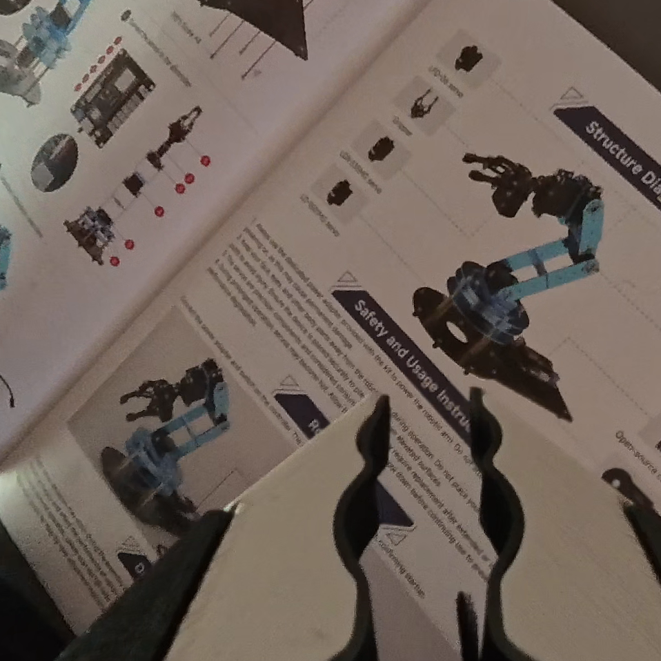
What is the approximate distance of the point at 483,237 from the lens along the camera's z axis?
194mm

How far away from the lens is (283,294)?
222mm

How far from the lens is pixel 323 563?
3.12 inches

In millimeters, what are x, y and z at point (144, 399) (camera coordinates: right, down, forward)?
(-70, 31, 236)

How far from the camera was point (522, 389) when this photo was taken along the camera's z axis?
6.83 inches

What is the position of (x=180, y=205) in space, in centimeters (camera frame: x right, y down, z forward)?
(-5.5, -4.5, 25.1)

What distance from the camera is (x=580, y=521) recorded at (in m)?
0.080

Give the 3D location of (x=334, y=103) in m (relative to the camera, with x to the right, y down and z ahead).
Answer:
(0.006, -0.081, 0.238)

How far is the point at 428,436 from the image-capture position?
0.599 feet

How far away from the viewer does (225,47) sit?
0.256 meters

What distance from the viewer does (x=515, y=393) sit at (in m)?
0.174

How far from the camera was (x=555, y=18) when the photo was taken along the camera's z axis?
0.675 ft
